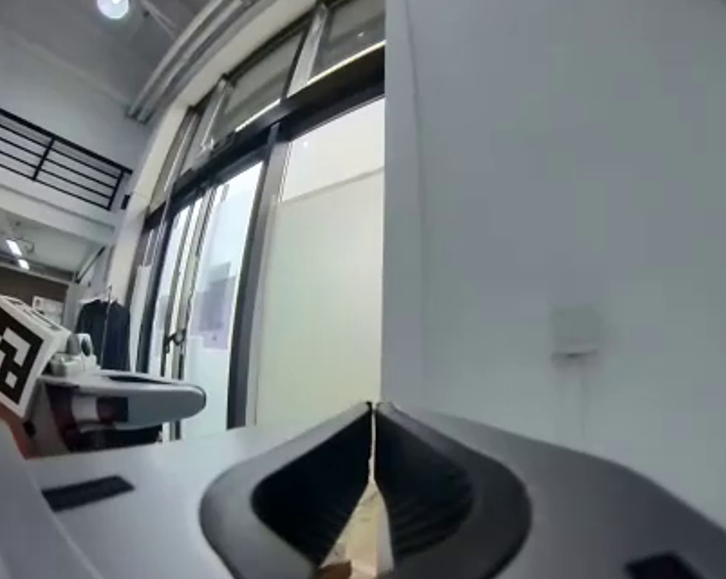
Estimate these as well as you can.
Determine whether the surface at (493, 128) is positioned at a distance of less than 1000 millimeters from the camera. Yep
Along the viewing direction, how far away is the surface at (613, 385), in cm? 34.6
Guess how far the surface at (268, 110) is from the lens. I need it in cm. 160.9
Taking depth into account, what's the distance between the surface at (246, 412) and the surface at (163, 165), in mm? 3565
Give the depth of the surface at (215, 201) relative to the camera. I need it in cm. 188.0
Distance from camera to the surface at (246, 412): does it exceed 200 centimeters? Nope
